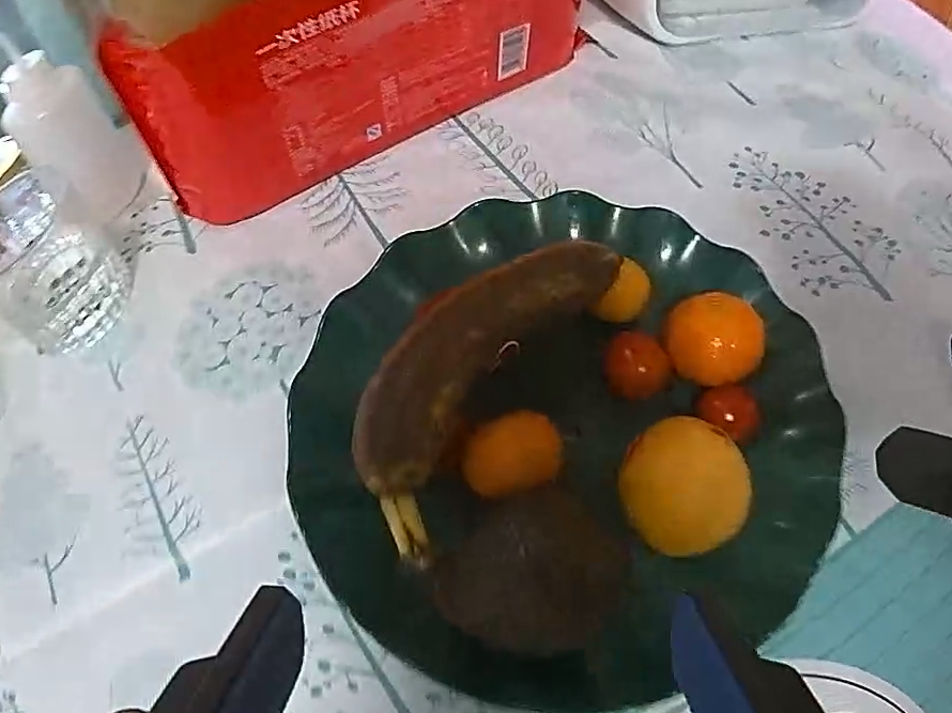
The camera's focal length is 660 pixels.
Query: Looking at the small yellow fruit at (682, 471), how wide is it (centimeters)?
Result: About 5.0cm.
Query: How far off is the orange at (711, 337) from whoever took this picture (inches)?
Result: Close to 10.4in.
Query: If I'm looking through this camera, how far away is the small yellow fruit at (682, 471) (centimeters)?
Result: Around 23.1cm.
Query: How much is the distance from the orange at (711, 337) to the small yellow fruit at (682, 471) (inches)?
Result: ~2.7in
